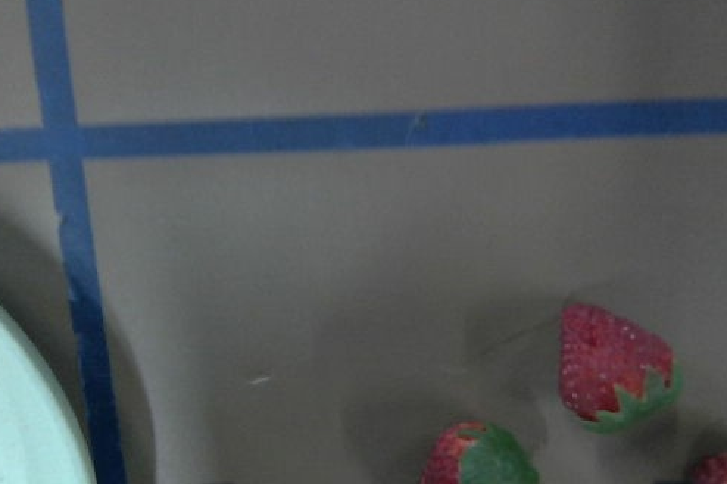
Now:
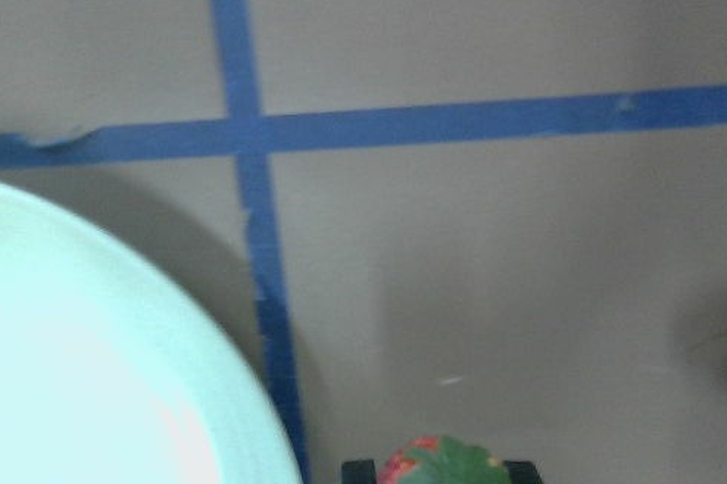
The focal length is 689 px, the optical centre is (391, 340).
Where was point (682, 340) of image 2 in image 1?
[475, 345]
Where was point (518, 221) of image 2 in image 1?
[319, 230]
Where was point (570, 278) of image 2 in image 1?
[369, 285]
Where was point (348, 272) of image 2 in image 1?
[160, 275]
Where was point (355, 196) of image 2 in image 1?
[165, 202]
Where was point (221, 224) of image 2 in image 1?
[36, 225]
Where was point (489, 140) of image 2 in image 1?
[288, 154]
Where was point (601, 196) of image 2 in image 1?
[393, 208]
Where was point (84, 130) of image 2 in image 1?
out of view
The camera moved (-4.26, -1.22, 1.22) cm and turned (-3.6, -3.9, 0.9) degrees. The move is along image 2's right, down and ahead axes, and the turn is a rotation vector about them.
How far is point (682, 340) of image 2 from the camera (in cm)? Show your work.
In image 1: (475, 345)
Lens distortion: small
With the camera's turn undone = (475, 345) rotated by (3.6, 3.9, -0.9) degrees = (523, 300)
Parallax in x = 523 - 682 = -159 px
Pixels from centre = 523 - 391 = 132 px
Depth = (focal length * move right - pixels from centre * move ahead) / parallax = (689 * (-4.26) - 132 * 1.22) / (-159) = (-2935.14 - 161.04) / (-159) = -3096.18 / (-159) = 19.5 cm
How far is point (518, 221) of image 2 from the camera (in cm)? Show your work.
In image 1: (319, 230)
Lens distortion: small
With the camera's turn undone = (319, 230) rotated by (3.6, 3.9, -0.9) degrees = (364, 187)
Parallax in x = 364 - 518 = -154 px
Pixels from centre = 364 - 391 = -27 px
Depth = (focal length * move right - pixels from centre * move ahead) / parallax = (689 * (-4.26) - (-27) * 1.22) / (-154) = (-2935.14 - (-32.94)) / (-154) = -2902.2 / (-154) = 18.8 cm
